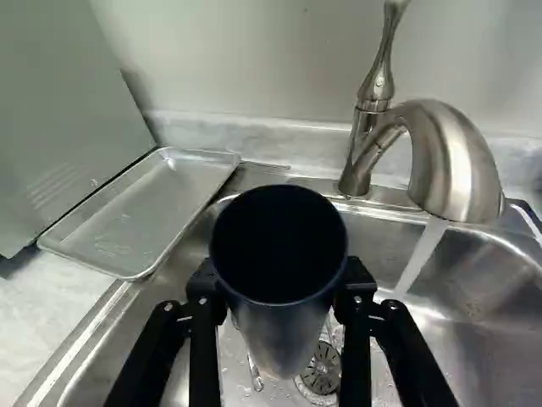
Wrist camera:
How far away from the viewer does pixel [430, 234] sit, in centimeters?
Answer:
15.2
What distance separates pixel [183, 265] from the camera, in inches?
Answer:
13.3
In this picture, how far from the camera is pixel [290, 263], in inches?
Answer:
7.3
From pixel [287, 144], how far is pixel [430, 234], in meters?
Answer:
0.351
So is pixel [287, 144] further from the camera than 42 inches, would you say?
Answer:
No.
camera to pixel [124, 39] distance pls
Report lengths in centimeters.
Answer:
40.8
